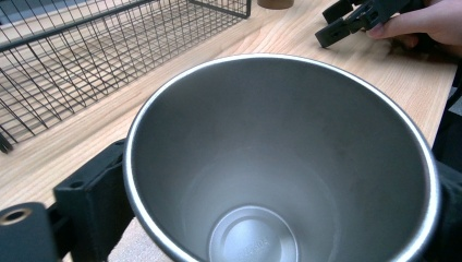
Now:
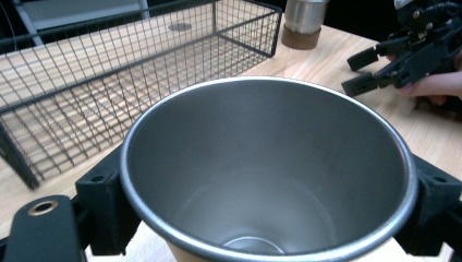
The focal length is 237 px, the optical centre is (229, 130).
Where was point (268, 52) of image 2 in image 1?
[244, 14]
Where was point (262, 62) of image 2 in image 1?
[237, 23]
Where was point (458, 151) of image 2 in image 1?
[429, 87]
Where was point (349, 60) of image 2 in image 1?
[324, 13]
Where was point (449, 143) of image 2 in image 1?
[421, 81]
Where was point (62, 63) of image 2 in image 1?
hidden
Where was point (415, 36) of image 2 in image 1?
out of view
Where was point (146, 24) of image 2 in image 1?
out of view
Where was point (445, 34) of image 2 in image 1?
out of view
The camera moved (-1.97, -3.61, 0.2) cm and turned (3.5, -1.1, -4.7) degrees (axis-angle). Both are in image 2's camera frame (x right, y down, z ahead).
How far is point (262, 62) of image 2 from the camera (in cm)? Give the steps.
In image 1: (237, 23)
Lens distortion: small
Corrected for the turn = (237, 23) rotated by (-3.5, 1.1, 4.7) degrees = (249, 41)
Shift in y = 41 - 62 = -21 px
Pixels from centre = 41 - 130 = -89 px
Depth = (focal length × move down - pixels from centre × move ahead) / shift = (237 × (-3.61) - (-89) × 0.2) / (-21) = (-855.57 - (-17.8)) / (-21) = -837.77 / (-21) = 39.9 cm
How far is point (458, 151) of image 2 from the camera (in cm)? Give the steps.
In image 1: (429, 87)
Lens distortion: small
Corrected for the turn = (429, 87) rotated by (-3.5, 1.1, 4.7) degrees = (438, 118)
Shift in y = 118 - 151 = -33 px
Pixels from centre = 118 - 130 = -12 px
Depth = (focal length × move down - pixels from centre × move ahead) / shift = (237 × (-3.61) - (-12) × 0.2) / (-33) = (-855.57 - (-2.4)) / (-33) = -853.17 / (-33) = 25.9 cm
